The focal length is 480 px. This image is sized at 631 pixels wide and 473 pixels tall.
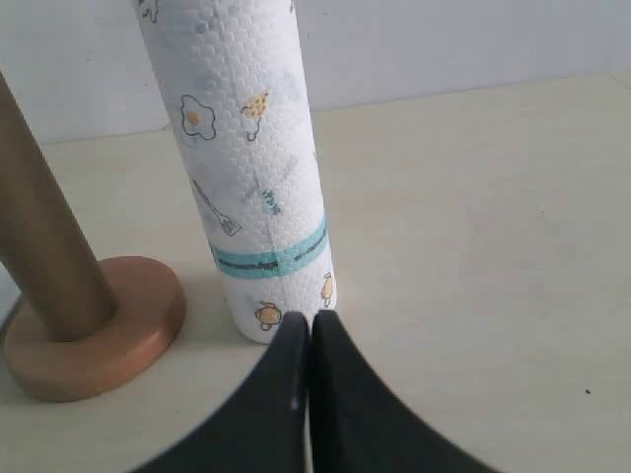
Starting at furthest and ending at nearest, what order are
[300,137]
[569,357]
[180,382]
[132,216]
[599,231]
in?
[132,216] > [599,231] > [180,382] > [569,357] > [300,137]

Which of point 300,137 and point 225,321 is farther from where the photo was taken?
point 225,321

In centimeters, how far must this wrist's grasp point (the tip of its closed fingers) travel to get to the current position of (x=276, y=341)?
2.4

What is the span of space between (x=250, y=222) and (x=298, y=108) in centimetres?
7.2

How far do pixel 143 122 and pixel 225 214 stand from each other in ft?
1.559

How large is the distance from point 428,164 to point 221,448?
1.605 ft

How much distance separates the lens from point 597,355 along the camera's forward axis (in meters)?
0.304

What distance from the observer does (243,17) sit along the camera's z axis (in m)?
0.229

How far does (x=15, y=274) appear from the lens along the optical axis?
0.314 meters

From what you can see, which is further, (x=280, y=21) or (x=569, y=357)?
(x=569, y=357)

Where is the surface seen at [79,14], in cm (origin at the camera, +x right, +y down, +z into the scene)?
(-29.2, -25.1, 61.1)

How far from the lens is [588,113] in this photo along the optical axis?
1.863ft

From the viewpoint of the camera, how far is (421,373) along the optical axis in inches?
12.21

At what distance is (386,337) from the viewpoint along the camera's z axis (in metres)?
0.338

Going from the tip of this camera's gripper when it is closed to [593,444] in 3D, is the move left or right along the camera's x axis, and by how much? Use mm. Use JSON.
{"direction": "right", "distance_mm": 149}

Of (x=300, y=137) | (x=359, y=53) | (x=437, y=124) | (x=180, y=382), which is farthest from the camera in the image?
(x=359, y=53)

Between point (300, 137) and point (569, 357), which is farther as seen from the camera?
point (569, 357)

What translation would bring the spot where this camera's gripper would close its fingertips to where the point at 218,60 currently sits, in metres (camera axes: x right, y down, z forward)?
(-0.046, -0.107, 0.116)

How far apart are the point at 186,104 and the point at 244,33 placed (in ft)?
0.157

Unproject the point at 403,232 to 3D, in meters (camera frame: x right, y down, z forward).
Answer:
(0.080, 0.014, 0.433)

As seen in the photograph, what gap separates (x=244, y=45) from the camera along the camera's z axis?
0.771 feet

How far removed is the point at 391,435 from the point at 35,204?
29.6 centimetres

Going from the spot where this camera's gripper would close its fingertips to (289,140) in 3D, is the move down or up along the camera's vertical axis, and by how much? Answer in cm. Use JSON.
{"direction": "up", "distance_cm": 7.4}

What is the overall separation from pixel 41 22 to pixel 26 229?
437 mm

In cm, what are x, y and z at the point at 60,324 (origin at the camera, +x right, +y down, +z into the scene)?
(-17.6, 7.6, 34.1)

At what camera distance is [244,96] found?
247 mm

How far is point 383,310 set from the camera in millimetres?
359
